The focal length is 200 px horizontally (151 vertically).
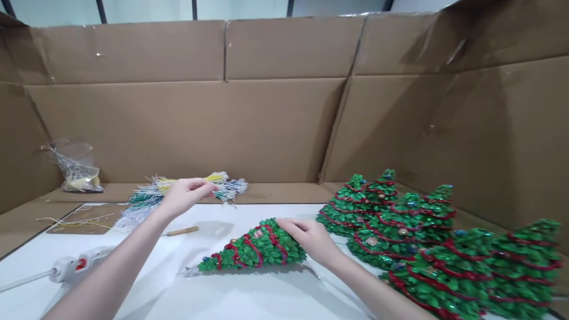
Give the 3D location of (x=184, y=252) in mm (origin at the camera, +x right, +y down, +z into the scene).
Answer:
(-181, 236, 324)

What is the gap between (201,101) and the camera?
0.580 meters

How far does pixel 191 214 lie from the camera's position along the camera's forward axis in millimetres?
450

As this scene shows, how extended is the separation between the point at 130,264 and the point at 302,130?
0.645 metres

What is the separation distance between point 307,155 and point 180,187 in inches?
20.73

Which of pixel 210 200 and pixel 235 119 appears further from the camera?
pixel 235 119

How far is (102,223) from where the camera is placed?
342mm

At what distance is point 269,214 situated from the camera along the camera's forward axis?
52.8 centimetres

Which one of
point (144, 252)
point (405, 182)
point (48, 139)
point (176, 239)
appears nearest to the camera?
point (144, 252)

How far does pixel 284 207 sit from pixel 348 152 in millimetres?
346

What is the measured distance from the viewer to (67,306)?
0.405ft

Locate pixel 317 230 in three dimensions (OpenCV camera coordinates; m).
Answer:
(0.048, 0.144, 0.329)

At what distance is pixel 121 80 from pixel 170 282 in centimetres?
68.4

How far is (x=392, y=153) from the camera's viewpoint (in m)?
0.817

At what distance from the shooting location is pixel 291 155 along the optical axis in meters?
0.733

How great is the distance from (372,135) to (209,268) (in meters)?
0.702

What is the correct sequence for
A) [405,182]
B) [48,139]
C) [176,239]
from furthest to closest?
[405,182] → [48,139] → [176,239]

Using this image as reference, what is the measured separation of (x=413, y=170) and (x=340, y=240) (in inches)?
20.61

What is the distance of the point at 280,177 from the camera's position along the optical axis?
29.82 inches

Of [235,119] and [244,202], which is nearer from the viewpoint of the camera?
[244,202]

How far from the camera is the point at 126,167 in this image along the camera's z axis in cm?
56.4

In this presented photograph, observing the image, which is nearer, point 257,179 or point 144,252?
point 144,252

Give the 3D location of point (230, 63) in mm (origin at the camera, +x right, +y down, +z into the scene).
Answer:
(-150, -356, 566)
